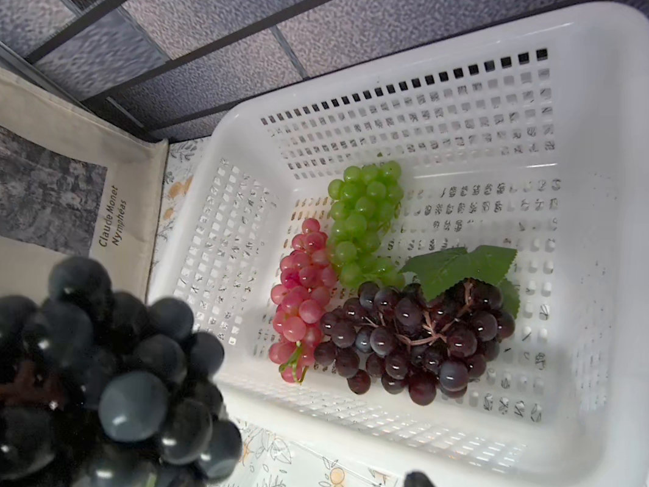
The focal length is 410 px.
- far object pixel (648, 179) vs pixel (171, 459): pixel (648, 179)
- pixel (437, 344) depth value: 28.0 centimeters
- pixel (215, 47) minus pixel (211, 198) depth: 10.4 centimeters
